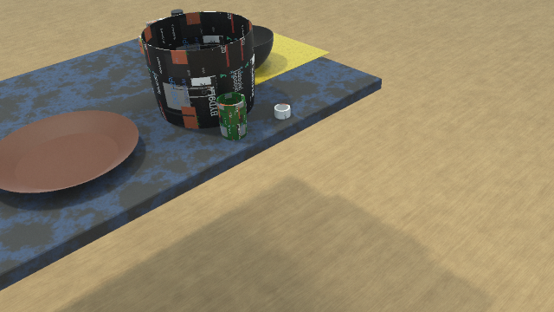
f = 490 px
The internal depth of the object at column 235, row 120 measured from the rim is 8 centimeters.
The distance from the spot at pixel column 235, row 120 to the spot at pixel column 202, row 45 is 28 centimeters.
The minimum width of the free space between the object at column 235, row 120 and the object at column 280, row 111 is 8 centimeters.
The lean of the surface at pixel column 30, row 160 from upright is 90°.
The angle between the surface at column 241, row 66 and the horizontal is 89°.
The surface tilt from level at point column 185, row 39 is 89°.
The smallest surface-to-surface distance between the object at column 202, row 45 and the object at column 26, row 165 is 7 centimeters.
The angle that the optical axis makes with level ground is 34°.
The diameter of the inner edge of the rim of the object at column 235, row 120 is 5 centimeters.
